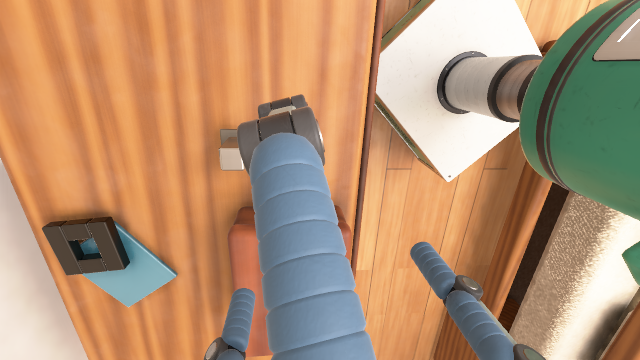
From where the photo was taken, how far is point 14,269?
0.614 metres

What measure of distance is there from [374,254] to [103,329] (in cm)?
128.5

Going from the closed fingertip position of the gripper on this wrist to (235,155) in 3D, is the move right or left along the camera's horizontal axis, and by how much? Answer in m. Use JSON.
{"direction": "left", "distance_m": 0.101}

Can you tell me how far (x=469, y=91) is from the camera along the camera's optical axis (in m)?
0.768

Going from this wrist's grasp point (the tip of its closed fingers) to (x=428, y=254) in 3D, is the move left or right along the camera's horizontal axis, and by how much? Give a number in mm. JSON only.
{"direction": "right", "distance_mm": 68}

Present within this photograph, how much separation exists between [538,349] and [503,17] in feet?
4.662

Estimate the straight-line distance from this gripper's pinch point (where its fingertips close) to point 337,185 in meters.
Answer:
0.250

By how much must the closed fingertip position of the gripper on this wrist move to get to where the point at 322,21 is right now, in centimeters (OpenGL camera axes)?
(0.3, 22.5, -15.9)

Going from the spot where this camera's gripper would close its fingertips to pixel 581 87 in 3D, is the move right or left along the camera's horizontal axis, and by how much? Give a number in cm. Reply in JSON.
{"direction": "right", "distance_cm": 37.1}

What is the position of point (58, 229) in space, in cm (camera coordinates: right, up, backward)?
(-36.1, -6.8, -37.6)

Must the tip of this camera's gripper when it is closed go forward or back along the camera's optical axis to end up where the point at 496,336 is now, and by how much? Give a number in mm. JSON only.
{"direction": "back", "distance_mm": 54}

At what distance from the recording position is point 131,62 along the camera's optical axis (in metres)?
0.330

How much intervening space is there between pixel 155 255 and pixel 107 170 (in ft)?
0.485

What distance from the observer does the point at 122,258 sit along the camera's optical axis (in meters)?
0.408

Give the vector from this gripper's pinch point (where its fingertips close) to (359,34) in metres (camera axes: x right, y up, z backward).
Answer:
(0.049, 0.214, -0.169)

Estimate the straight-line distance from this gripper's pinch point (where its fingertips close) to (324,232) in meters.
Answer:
0.129

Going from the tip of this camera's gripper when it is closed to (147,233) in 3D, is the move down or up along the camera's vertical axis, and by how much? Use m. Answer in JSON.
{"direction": "down", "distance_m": 0.051}

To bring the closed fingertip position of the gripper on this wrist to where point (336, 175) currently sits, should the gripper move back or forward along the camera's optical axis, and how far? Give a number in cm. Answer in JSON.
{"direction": "forward", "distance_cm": 24.0}

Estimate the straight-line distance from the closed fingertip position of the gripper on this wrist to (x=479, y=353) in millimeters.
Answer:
99

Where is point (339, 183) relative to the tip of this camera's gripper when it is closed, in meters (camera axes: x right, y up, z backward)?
(0.030, 0.026, -0.246)
